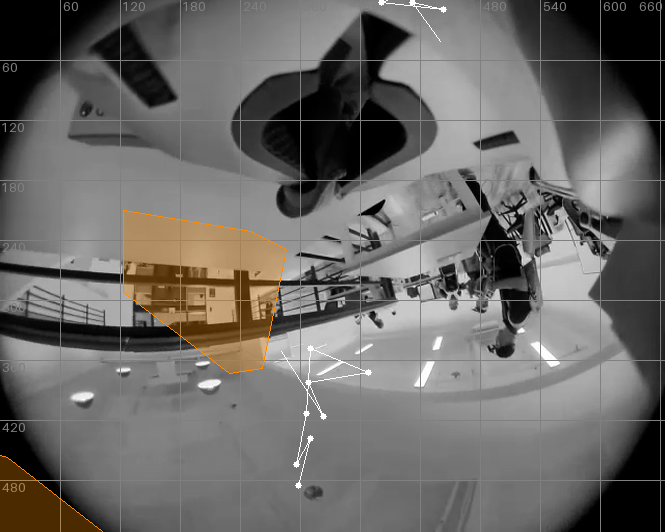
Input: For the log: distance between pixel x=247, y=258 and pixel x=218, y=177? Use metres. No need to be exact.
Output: About 0.31 m.
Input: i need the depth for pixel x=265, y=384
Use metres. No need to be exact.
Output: The depth is 3.19 m.
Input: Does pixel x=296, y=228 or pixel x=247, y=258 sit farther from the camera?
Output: Pixel x=247, y=258, I'd say.
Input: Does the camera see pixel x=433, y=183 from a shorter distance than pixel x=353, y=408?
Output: Yes
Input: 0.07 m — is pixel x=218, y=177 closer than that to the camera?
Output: No
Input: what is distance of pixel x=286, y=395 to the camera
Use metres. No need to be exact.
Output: About 2.68 m from the camera.
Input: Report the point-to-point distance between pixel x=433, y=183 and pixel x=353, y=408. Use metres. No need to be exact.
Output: Straight line: 3.01 m.
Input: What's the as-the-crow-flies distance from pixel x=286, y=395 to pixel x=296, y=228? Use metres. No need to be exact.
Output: Straight line: 3.67 m.
